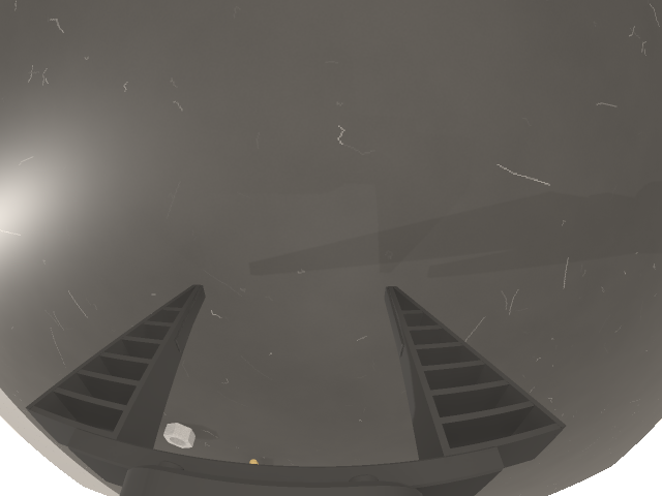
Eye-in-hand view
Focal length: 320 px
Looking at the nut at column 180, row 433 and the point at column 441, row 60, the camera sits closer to the point at column 441, row 60.
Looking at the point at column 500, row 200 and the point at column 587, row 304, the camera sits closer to the point at column 500, row 200.
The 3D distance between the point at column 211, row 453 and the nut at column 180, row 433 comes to 4.5 cm.
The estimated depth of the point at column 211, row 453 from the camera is 20.5 cm.
